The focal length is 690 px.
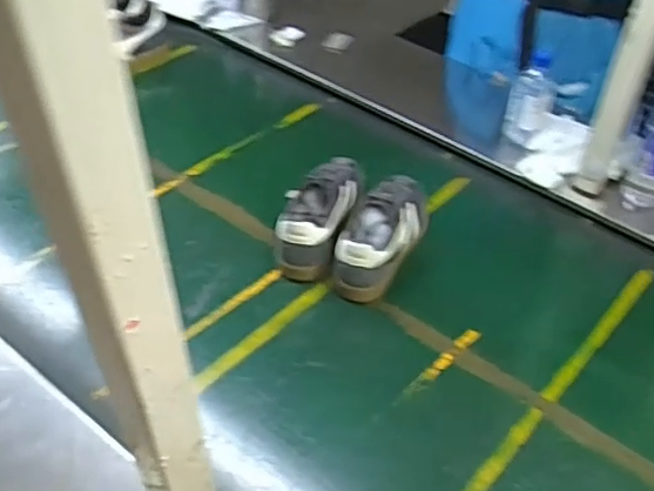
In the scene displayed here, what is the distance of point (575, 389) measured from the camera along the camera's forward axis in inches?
78.28

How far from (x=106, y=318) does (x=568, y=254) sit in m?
1.085

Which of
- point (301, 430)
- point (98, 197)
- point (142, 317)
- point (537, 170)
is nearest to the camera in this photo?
point (98, 197)

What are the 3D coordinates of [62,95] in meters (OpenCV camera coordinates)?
(-0.104, -0.059, 0.288)

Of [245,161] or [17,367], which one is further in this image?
[245,161]

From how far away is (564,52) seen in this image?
1.359 metres

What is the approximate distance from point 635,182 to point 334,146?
1.753ft

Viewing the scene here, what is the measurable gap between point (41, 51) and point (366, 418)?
2.215ft

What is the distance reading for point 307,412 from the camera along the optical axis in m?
0.855

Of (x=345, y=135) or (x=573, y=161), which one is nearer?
(x=573, y=161)

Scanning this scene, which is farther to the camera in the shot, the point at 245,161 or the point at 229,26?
the point at 229,26

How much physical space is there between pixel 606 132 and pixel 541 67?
20.2 centimetres

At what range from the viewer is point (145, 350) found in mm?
402

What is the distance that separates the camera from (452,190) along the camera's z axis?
1191 millimetres

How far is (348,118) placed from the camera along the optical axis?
1.323 metres

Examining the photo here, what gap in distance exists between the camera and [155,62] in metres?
1.464

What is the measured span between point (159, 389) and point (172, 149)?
1.357 metres

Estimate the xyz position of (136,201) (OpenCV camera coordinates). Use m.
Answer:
(-0.092, -0.020, 0.345)

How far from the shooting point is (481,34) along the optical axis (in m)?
1.450

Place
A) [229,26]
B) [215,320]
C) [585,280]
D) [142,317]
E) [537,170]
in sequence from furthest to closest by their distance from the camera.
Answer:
[229,26] → [585,280] → [537,170] → [215,320] → [142,317]

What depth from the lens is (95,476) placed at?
748 mm

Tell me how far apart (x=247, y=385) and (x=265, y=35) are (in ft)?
3.272

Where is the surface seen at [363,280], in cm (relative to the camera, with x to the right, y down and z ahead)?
(5.5, 5.2, 99.7)
